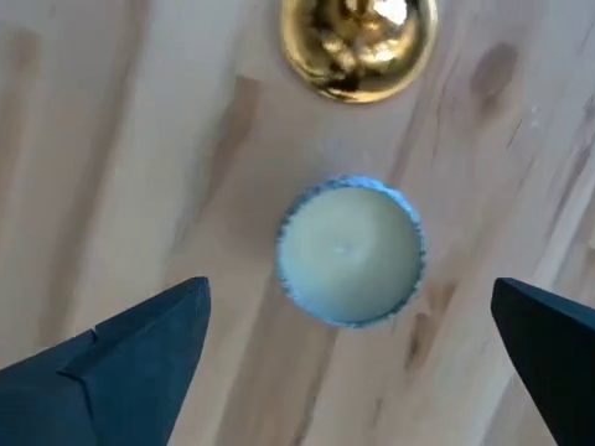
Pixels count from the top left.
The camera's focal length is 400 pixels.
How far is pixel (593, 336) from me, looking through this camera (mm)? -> approx. 70 mm
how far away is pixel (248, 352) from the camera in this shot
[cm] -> approx. 20.5 cm
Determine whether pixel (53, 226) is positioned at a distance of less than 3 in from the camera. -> no
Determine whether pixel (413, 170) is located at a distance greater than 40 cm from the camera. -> no
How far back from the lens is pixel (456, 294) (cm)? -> approx. 19.5 cm
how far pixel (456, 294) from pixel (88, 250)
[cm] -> approx. 18.3 cm
